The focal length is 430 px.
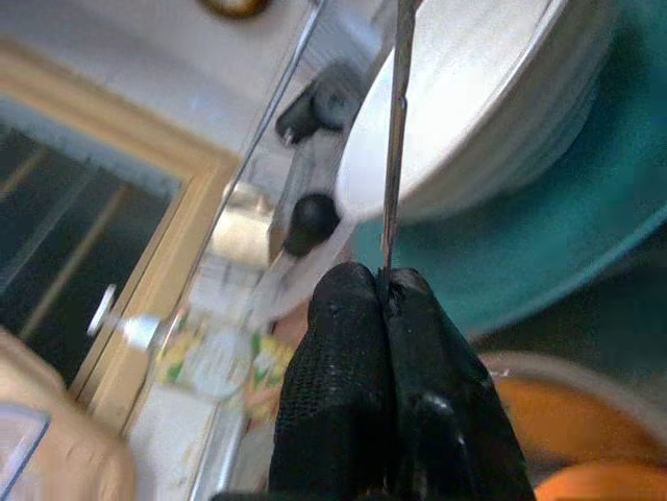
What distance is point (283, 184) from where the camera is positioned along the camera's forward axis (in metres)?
0.731

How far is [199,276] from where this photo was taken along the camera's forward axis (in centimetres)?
58.1

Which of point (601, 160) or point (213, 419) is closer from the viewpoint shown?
point (601, 160)

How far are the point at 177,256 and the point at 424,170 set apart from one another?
52.5cm

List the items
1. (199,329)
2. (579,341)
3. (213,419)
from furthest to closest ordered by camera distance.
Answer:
(213,419) > (199,329) > (579,341)

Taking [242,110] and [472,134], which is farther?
[242,110]

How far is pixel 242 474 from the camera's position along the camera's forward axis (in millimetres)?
396

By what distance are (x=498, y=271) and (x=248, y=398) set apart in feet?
0.978

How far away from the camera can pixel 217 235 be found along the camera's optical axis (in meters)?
0.522

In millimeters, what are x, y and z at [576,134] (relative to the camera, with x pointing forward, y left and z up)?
(175, -101, 50)

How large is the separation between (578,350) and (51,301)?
628mm

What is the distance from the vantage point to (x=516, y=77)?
0.119 metres

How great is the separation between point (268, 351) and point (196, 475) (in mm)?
169

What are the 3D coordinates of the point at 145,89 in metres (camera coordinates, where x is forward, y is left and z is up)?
(0.720, 0.328, 0.284)

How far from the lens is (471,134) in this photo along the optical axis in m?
0.128

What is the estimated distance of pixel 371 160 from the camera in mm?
267

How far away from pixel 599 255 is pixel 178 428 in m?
0.469

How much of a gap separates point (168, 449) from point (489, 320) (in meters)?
0.429

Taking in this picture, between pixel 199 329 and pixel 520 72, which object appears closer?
pixel 520 72

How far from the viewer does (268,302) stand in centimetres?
52.2

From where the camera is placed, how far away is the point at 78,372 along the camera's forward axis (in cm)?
52.2

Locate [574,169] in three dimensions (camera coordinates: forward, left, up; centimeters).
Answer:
(17.2, -9.9, 3.5)

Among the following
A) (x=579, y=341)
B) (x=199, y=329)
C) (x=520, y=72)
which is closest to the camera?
(x=520, y=72)
